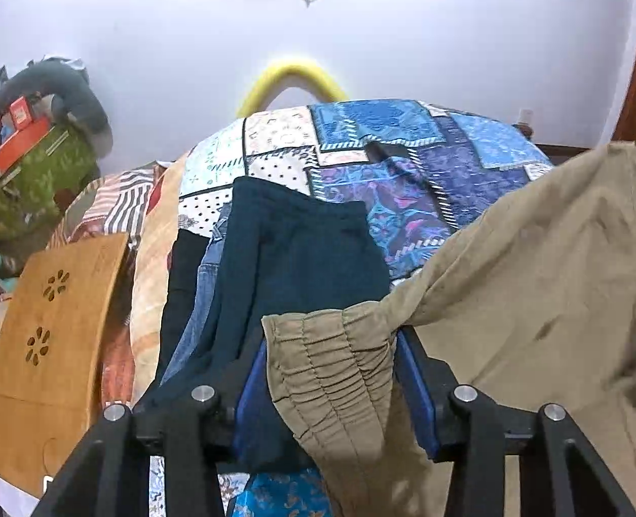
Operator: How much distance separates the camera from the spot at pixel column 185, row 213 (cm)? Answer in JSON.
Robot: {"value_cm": 46.9}
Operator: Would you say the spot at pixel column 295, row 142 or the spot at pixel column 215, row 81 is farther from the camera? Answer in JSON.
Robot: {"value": "spot at pixel column 215, row 81"}
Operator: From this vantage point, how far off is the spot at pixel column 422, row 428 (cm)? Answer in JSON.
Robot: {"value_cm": 6.8}
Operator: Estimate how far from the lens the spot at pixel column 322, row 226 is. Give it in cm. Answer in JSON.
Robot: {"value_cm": 37.1}
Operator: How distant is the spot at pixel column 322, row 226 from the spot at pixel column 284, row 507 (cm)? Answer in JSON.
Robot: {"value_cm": 31.5}
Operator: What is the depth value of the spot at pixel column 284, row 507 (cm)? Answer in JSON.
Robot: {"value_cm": 23.0}
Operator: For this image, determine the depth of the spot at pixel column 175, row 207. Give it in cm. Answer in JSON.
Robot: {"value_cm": 48.3}
